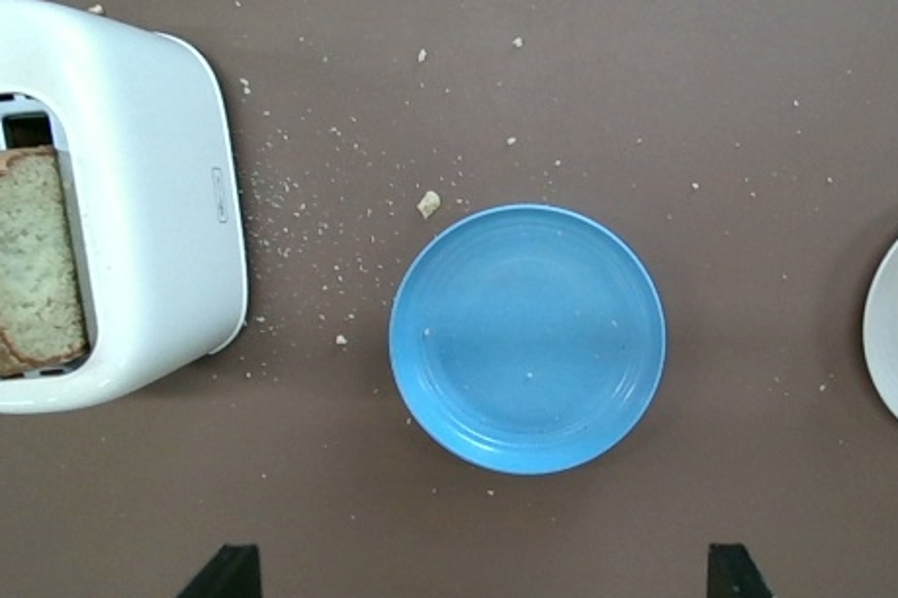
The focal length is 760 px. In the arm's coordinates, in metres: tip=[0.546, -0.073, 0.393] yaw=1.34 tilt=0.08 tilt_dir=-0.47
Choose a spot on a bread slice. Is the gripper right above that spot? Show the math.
Bread slice: at (4, 260)
Spot straight below the gripper: (531, 269)
Offset right in the picture ≈ -0.245 m
Offset up in the picture ≈ 0.040 m
Picture right, in the arm's axes = (cos(yaw), sin(yaw)) = (cos(1.34), sin(1.34)) = (0.229, 0.973)
Picture up, in the arm's axes = (-sin(yaw), cos(yaw)) = (-0.973, 0.229)
Move = offset right × picture right + offset up × picture up = -0.245 × (0.229, 0.973) + 0.040 × (-0.973, 0.229) = (-0.095, -0.229) m
Goal = tip + move = (0.546, -0.073) + (-0.095, -0.229) = (0.451, -0.302) m
Distance to move = √((-0.095)² + (-0.229)²) = 0.248 m
Lined up (within 0.02 m)? 0.248 ≥ 0.02, so no
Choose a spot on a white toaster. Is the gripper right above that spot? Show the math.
White toaster: at (0, 71)
Spot straight below the gripper: (531, 269)
Offset right in the picture ≈ -0.265 m
Offset up in the picture ≈ 0.133 m
Picture right, in the arm's axes = (cos(yaw), sin(yaw)) = (cos(1.34), sin(1.34)) = (0.229, 0.973)
Picture up, in the arm's axes = (-sin(yaw), cos(yaw)) = (-0.973, 0.229)
Move = offset right × picture right + offset up × picture up = -0.265 × (0.229, 0.973) + 0.133 × (-0.973, 0.229) = (-0.190, -0.227) m
Goal = tip + move = (0.546, -0.073) + (-0.190, -0.227) = (0.356, -0.300) m
Distance to move = √((-0.190)² + (-0.227)²) = 0.296 m
Lined up (within 0.02 m)? 0.296 ≥ 0.02, so no
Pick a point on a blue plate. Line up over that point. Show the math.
Blue plate: at (525, 323)
Spot straight below the gripper: (531, 269)
Offset right in the picture ≈ -0.005 m
Offset up in the picture ≈ -0.039 m
Picture right, in the arm's axes = (cos(yaw), sin(yaw)) = (cos(1.34), sin(1.34)) = (0.229, 0.973)
Picture up, in the arm's axes = (-sin(yaw), cos(yaw)) = (-0.973, 0.229)
Move = offset right × picture right + offset up × picture up = -0.005 × (0.229, 0.973) + (-0.039) × (-0.973, 0.229) = (0.037, -0.014) m
Goal = tip + move = (0.546, -0.073) + (0.037, -0.014) = (0.583, -0.087) m
Distance to move = √(0.037² + (-0.014)²) = 0.040 m
Lined up already (within 0.02 m)? 0.040 ≥ 0.02, so no
